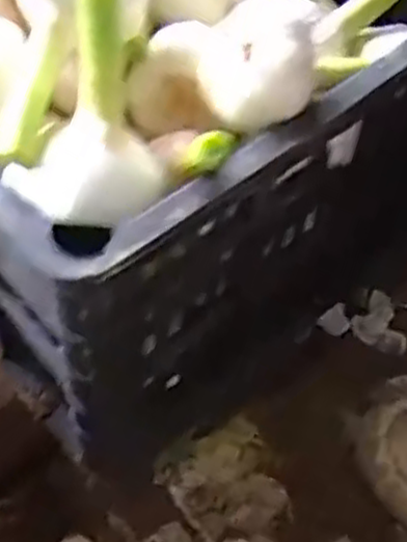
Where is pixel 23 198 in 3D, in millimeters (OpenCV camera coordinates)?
(-71, -28, 318)

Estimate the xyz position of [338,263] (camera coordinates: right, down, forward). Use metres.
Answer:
(0.118, -0.007, 0.711)

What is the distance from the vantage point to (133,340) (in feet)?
1.283

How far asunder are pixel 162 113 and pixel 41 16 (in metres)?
0.072

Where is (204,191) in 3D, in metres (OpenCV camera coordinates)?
(0.000, -0.031, 0.317)

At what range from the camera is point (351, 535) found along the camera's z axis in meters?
0.583

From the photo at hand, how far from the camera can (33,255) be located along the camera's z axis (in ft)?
0.964

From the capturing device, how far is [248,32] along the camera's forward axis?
33.3 cm

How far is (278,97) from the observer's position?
0.327m

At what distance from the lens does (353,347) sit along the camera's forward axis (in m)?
0.679

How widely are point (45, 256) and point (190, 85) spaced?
0.126 metres

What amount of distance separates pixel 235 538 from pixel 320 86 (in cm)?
34.5

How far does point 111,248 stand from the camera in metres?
0.300

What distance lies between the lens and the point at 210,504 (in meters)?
0.584

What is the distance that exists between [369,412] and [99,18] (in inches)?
16.57

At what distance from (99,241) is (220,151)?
0.057 meters

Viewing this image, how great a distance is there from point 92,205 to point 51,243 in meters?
0.025

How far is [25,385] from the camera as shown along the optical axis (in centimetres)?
50.4
